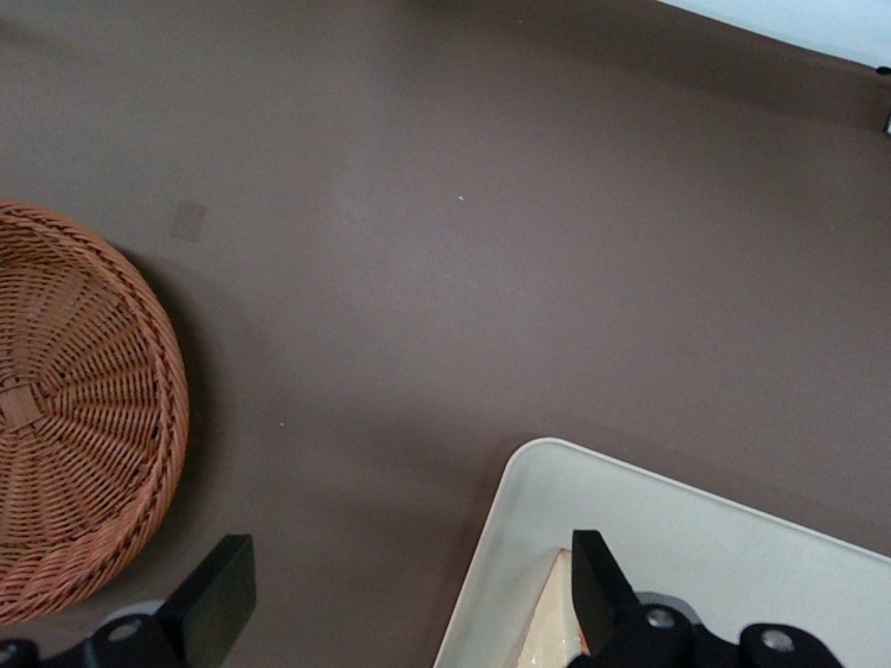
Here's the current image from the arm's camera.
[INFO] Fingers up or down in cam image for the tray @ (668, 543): Down.
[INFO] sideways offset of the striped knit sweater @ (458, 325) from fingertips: Not in view.
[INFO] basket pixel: (68, 419)
